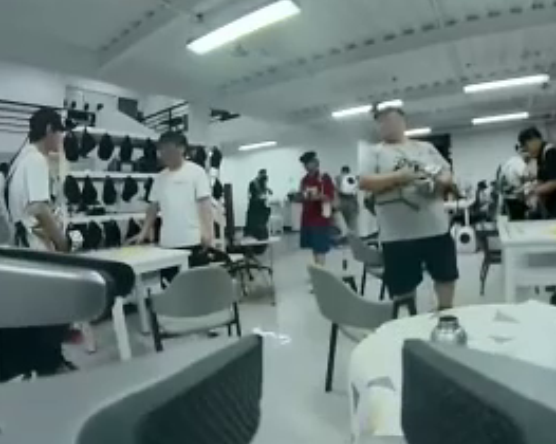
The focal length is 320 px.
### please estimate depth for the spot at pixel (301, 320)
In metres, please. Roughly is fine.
2.9 meters.

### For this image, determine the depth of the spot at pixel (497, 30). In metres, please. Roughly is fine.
2.4 meters.

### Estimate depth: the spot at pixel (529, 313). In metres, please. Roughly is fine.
0.7 meters.

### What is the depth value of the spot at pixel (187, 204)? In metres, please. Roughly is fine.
2.6 meters.

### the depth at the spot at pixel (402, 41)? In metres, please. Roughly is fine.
3.0 meters.

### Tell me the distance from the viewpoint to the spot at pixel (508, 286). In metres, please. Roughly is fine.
1.4 meters.

